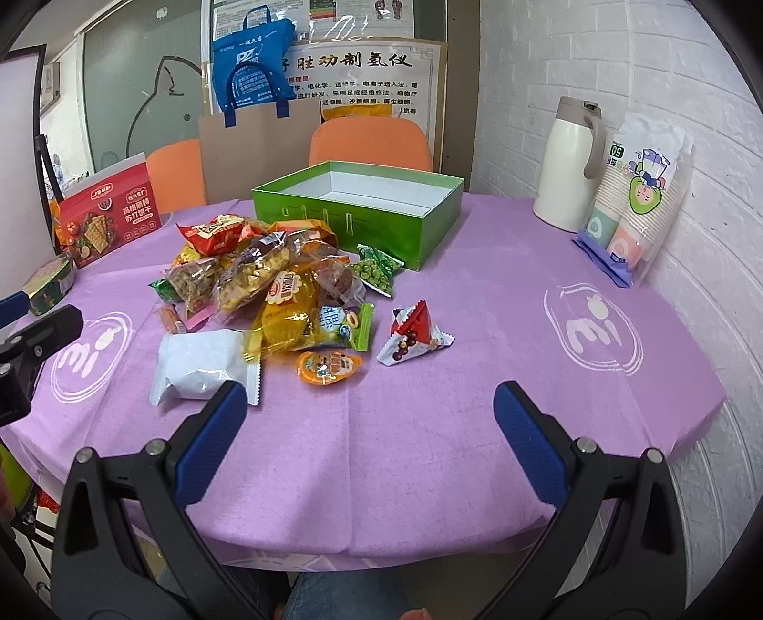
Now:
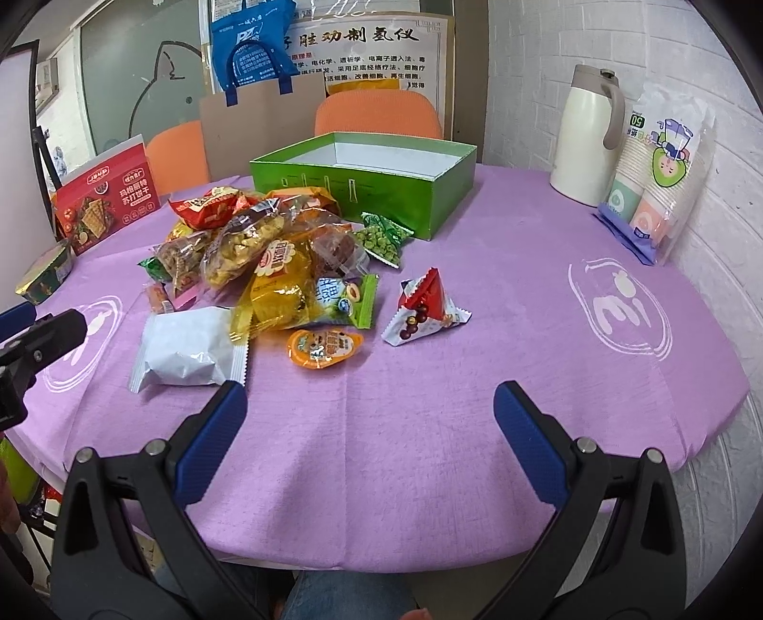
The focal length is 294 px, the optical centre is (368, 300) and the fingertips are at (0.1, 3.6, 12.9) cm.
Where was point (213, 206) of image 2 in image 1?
[221, 234]
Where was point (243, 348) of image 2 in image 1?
[256, 367]
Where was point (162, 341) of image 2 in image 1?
[181, 359]
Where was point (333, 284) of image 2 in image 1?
[334, 312]
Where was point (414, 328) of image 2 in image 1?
[405, 351]
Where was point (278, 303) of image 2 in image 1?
[288, 328]
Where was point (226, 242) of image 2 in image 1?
[239, 273]
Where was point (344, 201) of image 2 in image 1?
[341, 233]
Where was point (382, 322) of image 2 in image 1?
[377, 345]
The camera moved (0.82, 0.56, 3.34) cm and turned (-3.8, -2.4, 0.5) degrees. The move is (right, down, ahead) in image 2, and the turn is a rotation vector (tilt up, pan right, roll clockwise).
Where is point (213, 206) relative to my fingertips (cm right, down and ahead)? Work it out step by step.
Same point in image 1: (221, 234)
Lens distortion: too large to triangulate
Depth by eye ≈ 27.3 cm
Right of the camera ≈ -16.6 cm
Down from the camera ≈ -10.0 cm
Offset = (right, down, depth) − fingertips = (-16.6, -10.0, 27.3) − (0.1, 3.6, 12.9) = (-16.7, -13.6, 14.4) cm
Would closing now pinch that exact spot? no
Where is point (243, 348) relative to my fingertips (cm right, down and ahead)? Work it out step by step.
Same point in image 1: (256, 367)
Lens distortion: small
With the camera's turn undone = (256, 367) rotated by (3.8, 2.4, -0.5) degrees = (272, 347)
Parallax in x = 272 − 243 = 29 px
Pixels from centre = 272 − 368 = -96 px
Depth = (focal length × move right − pixels from centre × move ahead) / parallax = (294 × 0.82 − (-96) × 3.34) / 29 = (241.08 − (-320.64)) / 29 = 561.72 / 29 = 19.4 cm
Right of the camera ≈ -8.8 cm
Down from the camera ≈ 3.4 cm
Offset = (right, down, depth) − fingertips = (-8.8, 3.4, 19.4) − (0.1, 3.6, 12.9) = (-8.9, -0.2, 6.5) cm
Would closing now pinch that exact spot? no
